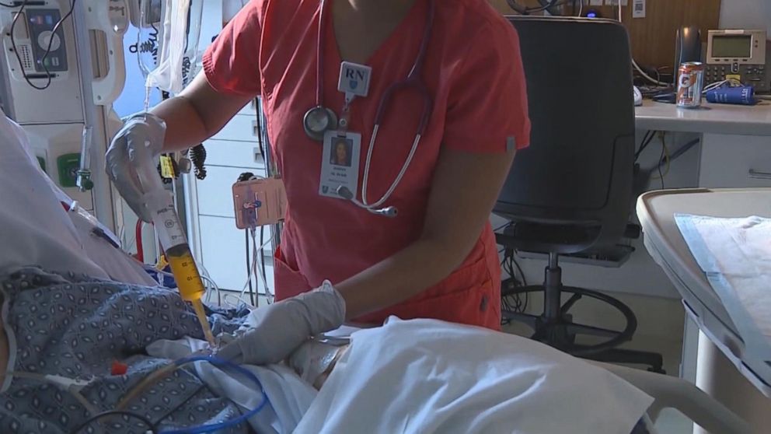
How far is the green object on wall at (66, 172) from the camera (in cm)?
171.4
